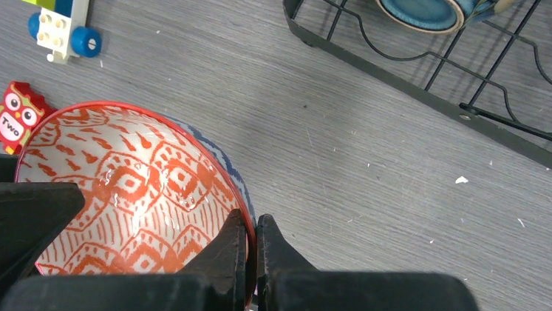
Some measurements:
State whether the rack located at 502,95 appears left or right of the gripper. right
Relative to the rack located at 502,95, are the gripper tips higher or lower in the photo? lower
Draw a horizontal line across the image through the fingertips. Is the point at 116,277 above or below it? below
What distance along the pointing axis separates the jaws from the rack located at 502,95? 144mm
